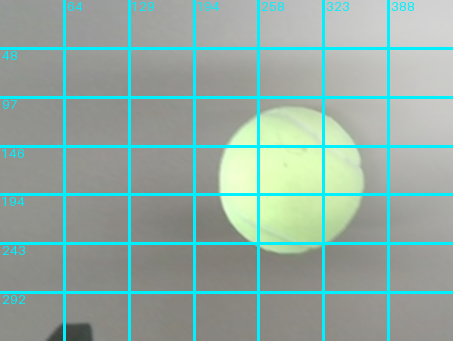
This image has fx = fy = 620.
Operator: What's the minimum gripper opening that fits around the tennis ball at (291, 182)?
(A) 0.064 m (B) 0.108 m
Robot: A
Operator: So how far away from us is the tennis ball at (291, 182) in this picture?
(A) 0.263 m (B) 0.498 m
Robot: A
